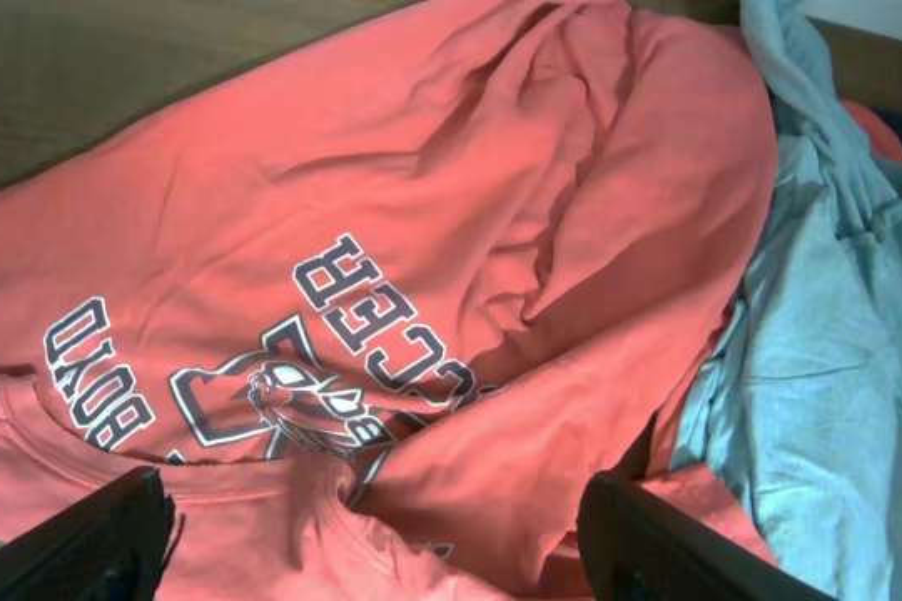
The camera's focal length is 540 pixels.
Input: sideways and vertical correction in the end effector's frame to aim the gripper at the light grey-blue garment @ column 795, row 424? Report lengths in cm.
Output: Right by 26.2 centimetres / down by 13.8 centimetres.
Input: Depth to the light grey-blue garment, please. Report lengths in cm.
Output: About 33.4 centimetres.
